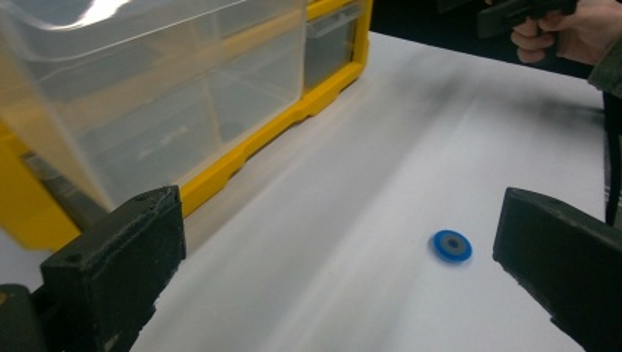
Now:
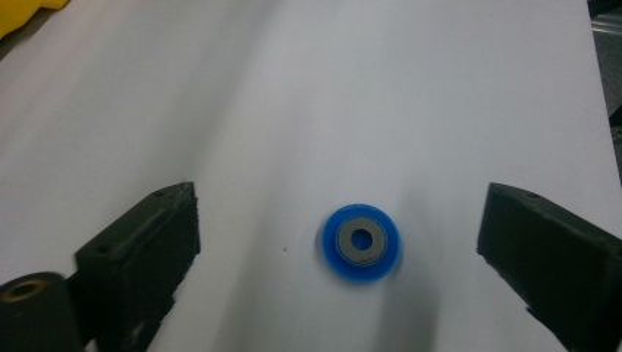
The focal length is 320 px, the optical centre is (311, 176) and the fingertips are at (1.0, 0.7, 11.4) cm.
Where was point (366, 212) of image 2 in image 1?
[457, 234]
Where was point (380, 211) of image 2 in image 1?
[464, 235]
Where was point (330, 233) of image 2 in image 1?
[438, 238]
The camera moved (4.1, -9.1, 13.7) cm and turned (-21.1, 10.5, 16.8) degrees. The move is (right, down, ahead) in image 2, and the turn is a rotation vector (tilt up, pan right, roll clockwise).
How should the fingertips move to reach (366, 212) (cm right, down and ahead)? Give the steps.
Match in image 1: (457, 234)
Lens distortion: small
Corrected for the turn = (457, 234) rotated by (21.1, -10.5, -16.8) degrees = (387, 81)
Shift in y = 81 - 212 = -131 px
Pixels from centre = 81 - 176 = -95 px
Depth = (focal length · move down - pixels from centre · move ahead) / shift = (320 · (-9.1) - (-95) · 13.7) / (-131) = (-2912 - (-1301.5)) / (-131) = -1610.5 / (-131) = 12.3 cm
Right of the camera = (x - centre x) · depth / focal length = (366 - 311) · 12.3 / 320 = 2.1 cm
Down from the camera = (y - centre y) · depth / focal length = (212 - 176) · 12.3 / 320 = 1.4 cm
Offset = (right, down, depth) - fingertips = (2.1, 1.4, 12.3) - (1.0, 0.7, 11.4) = (1.1, 0.7, 0.9) cm
Between the fingers? maybe
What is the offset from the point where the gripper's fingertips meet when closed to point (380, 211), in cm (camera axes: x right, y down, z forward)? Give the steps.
Match in image 1: (464, 235)
Lens distortion: small
Corrected for the turn = (464, 235) rotated by (21.1, -10.5, -16.8) degrees = (393, 80)
Shift in y = 80 - 211 = -131 px
Pixels from centre = 80 - 176 = -96 px
Depth = (focal length · move down - pixels from centre · move ahead) / shift = (320 · (-9.1) - (-96) · 13.7) / (-131) = (-2912 - (-1315.2)) / (-131) = -1596.8 / (-131) = 12.2 cm
Right of the camera = (x - centre x) · depth / focal length = (380 - 311) · 12.2 / 320 = 2.6 cm
Down from the camera = (y - centre y) · depth / focal length = (211 - 176) · 12.2 / 320 = 1.3 cm
Offset = (right, down, depth) - fingertips = (2.6, 1.3, 12.2) - (1.0, 0.7, 11.4) = (1.6, 0.6, 0.8) cm
Between the fingers? maybe
